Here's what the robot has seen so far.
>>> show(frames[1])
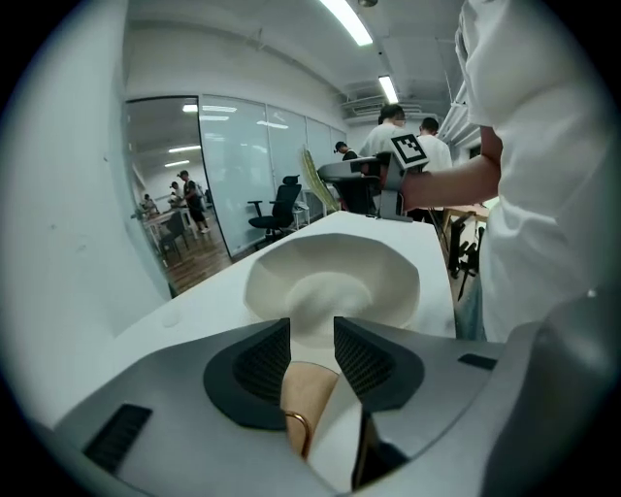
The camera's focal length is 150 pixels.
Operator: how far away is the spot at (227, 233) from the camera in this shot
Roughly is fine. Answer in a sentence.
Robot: Its depth is about 2005 mm.
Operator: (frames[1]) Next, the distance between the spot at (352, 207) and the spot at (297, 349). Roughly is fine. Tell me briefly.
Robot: Around 275 mm, point to point.
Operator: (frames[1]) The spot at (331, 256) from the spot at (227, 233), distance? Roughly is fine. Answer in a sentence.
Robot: My estimate is 2093 mm.
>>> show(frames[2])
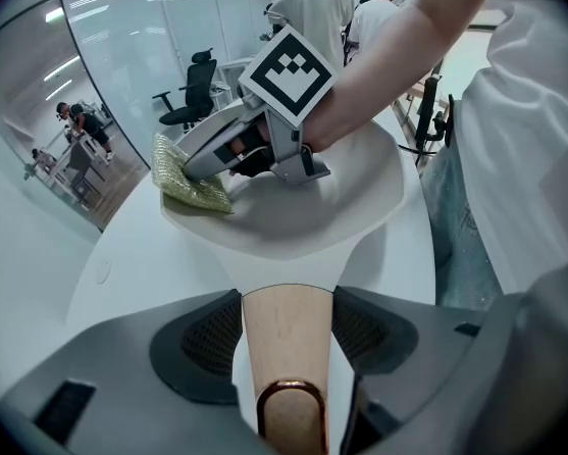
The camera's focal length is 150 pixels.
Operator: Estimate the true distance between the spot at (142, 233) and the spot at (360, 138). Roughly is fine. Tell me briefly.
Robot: About 417 mm.
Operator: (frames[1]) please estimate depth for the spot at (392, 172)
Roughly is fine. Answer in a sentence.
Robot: I'd say 197 mm.
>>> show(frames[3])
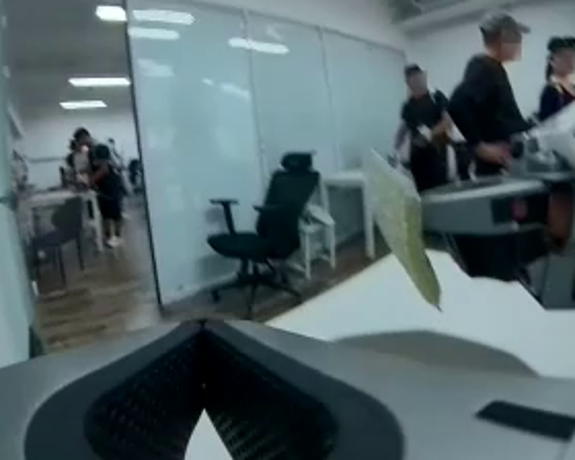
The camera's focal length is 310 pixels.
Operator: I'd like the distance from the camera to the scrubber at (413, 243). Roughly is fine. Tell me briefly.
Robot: Looks like 234 mm.
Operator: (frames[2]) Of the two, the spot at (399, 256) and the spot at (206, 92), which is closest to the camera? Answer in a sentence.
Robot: That would be the spot at (399, 256).
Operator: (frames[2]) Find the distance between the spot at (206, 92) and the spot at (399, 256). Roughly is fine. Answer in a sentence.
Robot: It comes to 2172 mm.
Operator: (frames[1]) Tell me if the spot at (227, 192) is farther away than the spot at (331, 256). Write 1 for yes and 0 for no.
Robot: 1
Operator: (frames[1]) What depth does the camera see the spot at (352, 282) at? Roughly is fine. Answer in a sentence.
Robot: Its depth is about 344 mm.
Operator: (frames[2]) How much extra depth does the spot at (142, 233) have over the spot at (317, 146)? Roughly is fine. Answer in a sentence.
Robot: My estimate is 57 mm.
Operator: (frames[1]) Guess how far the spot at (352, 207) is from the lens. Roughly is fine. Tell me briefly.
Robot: 274 mm, roughly.
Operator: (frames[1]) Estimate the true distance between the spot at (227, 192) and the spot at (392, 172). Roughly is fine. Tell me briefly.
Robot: Best guess: 2218 mm.
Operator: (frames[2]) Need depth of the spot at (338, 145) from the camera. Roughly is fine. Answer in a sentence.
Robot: The spot at (338, 145) sits about 244 mm away.
